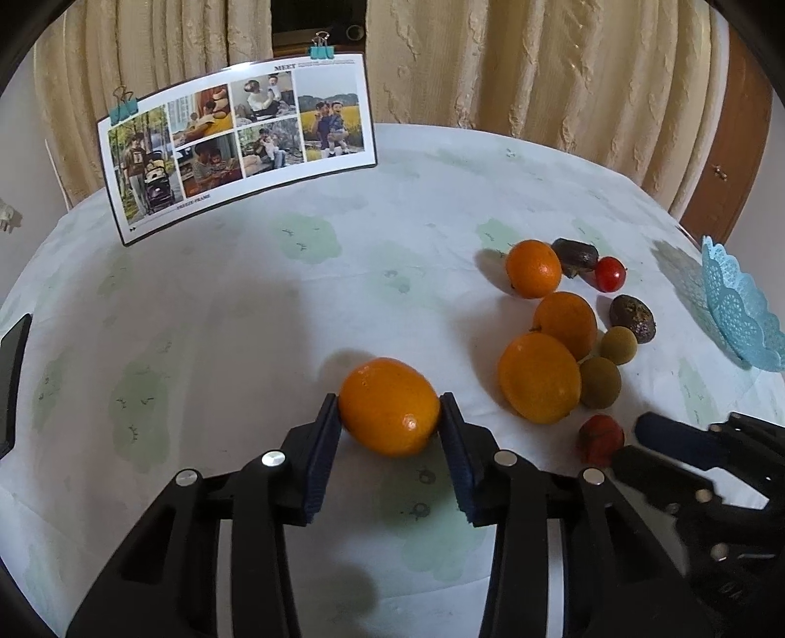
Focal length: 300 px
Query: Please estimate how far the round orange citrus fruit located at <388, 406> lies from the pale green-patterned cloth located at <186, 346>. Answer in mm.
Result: About 126 millimeters.
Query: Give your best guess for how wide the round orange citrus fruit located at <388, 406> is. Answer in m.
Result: About 0.039 meters.
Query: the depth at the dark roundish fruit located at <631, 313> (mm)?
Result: About 158 millimeters.
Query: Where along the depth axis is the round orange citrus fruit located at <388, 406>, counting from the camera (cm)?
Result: About 10.2 centimeters.
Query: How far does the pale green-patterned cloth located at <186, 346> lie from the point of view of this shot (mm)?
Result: About 146 millimeters.
